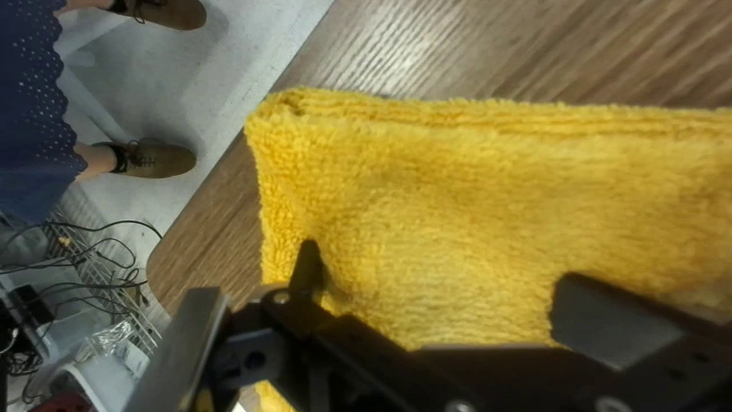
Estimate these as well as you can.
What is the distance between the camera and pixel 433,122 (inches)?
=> around 5 inches
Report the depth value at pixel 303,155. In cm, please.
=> around 15 centimetres
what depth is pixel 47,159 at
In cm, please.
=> around 66 centimetres
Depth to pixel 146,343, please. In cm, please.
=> around 125 centimetres
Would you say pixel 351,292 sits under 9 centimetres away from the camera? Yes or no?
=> no
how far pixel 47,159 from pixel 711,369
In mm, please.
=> around 815 millimetres
